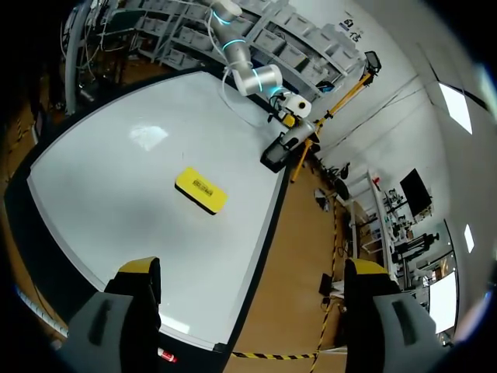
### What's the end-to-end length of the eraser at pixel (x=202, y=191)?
Approximately 112 mm

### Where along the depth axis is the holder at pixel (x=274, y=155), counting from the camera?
Approximately 486 mm

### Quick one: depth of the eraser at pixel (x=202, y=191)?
Approximately 318 mm

